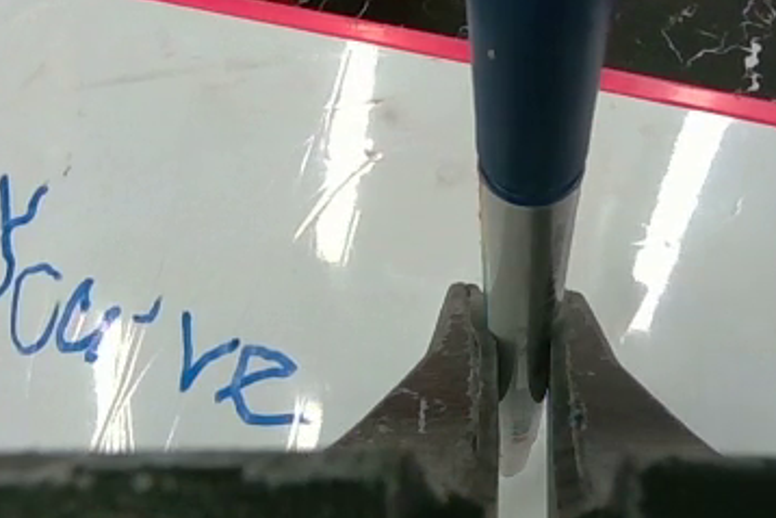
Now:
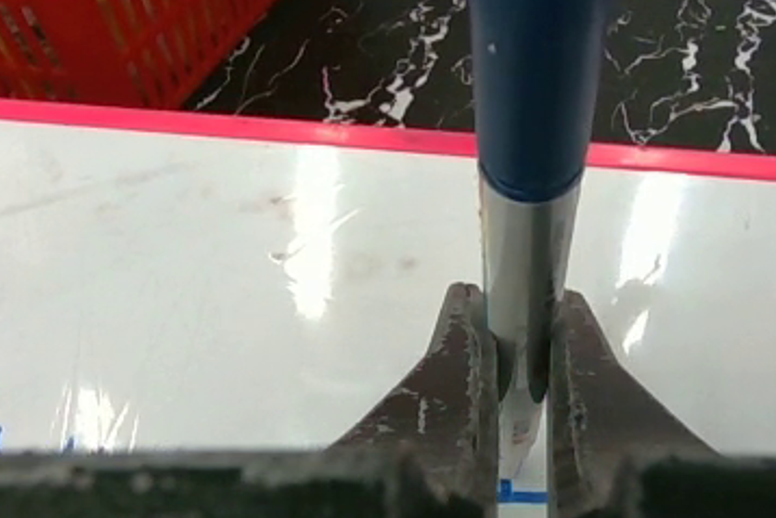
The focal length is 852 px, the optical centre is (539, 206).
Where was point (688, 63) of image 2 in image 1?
[750, 62]
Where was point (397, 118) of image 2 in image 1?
hidden
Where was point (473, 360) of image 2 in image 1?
on the gripper
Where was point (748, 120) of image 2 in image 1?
out of view
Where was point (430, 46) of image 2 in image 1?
hidden
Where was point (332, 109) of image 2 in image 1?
hidden
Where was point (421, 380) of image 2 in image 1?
on the gripper
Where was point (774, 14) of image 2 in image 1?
out of view
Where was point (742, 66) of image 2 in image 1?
out of view
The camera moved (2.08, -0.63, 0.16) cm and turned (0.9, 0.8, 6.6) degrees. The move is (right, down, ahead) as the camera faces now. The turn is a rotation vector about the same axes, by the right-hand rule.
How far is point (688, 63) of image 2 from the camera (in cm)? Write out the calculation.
Same point in image 1: (750, 62)
Lens distortion: small
Corrected for the turn = (750, 62) rotated by (-0.9, -0.8, -6.6) degrees = (720, 54)
Parallax in x = 720 - 688 = 32 px
Pixels from centre = 720 - 539 = 181 px
Depth = (focal length · move right - pixels from centre · move ahead) / parallax = (852 · 2.08 - 181 · 0.16) / 32 = (1772.16 - 28.96) / 32 = 1743.2 / 32 = 54.5 cm
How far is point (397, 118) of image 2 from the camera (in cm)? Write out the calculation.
Same point in image 1: hidden, so can't triangulate
Estimated depth ≈ 51.0 cm
